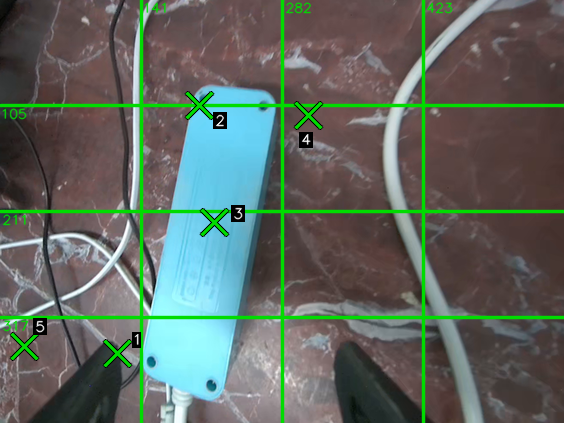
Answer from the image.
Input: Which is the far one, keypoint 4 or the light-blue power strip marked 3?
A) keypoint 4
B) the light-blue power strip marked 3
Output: A
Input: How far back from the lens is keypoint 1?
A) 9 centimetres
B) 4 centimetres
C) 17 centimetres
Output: A
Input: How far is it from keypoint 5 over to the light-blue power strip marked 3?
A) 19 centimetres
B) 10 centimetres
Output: A
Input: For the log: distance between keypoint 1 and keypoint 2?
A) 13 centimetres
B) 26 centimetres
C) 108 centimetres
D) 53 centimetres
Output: A
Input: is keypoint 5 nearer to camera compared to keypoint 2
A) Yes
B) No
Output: B
